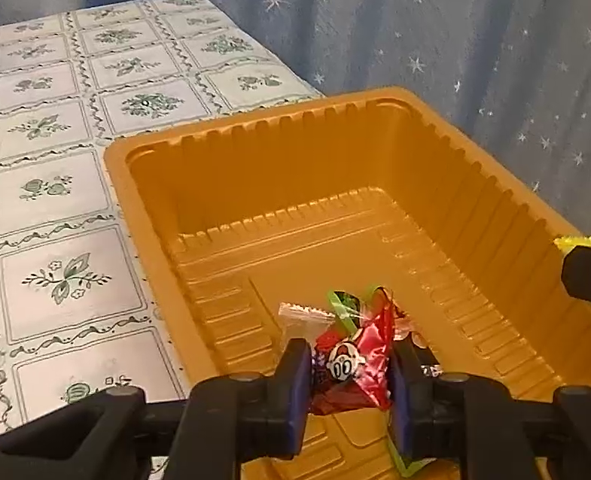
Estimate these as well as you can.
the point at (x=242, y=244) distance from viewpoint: 36.0 centimeters.
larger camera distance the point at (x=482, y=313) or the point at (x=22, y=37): The point at (x=22, y=37).
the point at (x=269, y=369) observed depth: 29.0 centimeters.
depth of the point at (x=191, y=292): 32.8 centimeters.
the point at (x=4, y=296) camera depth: 31.1 centimeters.
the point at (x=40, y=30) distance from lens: 60.2 centimeters.
